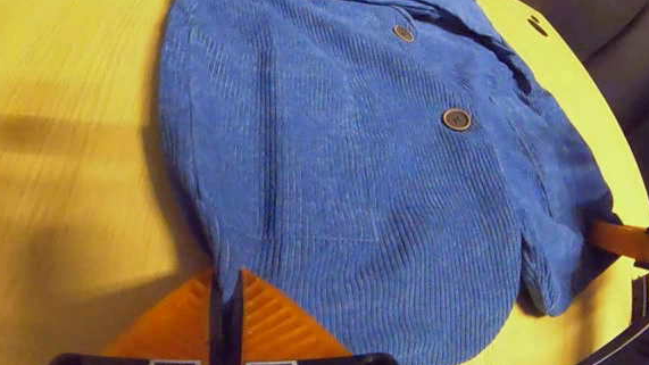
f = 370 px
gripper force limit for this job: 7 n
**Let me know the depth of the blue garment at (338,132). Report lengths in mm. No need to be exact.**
211 millimetres

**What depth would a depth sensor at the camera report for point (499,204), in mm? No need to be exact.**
210 millimetres

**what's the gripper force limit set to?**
7 n

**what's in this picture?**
a blue corduroy garment with round buttons lies on a light wooden table, with orange gripper fingers at its edge.

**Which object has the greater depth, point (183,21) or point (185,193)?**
point (183,21)

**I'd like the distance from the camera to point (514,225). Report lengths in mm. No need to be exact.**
203 millimetres

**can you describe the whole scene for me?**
a ribbed blue garment with brown buttons is spread out on a pale wood-look table. orange gripper fingers are at its near edge, and another orange piece touches it on the right. there's something dark past the table in the top right corner.

